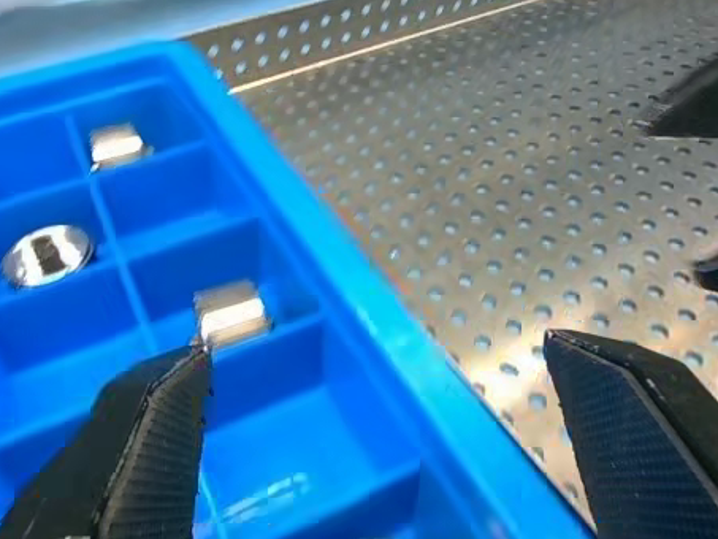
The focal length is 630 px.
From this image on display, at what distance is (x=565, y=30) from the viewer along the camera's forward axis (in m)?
0.447

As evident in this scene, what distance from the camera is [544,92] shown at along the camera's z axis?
1.280 feet

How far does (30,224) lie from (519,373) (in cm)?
20.5

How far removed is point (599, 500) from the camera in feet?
0.295

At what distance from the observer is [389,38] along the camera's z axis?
440 mm

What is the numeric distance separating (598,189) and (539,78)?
0.369 ft

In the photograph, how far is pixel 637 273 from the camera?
10.96 inches

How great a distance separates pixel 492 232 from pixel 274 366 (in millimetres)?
141

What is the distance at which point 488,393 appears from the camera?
0.757 feet

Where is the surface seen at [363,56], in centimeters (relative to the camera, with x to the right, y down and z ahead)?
(0.3, -14.6, 43.1)

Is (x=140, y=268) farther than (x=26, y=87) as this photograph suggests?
No

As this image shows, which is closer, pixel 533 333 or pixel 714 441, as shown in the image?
pixel 714 441

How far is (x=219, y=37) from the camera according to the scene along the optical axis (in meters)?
0.381

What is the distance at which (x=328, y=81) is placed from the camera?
408mm

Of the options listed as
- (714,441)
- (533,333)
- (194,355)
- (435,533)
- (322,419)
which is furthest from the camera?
(533,333)

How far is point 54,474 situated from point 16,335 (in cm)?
17.4

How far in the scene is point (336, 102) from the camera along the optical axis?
15.36 inches

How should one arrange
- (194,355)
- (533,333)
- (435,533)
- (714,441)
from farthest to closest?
(533,333) → (435,533) → (194,355) → (714,441)

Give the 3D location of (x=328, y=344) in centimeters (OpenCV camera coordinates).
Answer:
(-1.0, 2.5, 20.4)

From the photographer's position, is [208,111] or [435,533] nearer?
[435,533]

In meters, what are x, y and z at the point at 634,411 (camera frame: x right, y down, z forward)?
(0.034, 0.018, 0.080)

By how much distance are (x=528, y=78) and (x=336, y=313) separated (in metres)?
0.277

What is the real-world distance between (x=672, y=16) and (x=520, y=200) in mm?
249
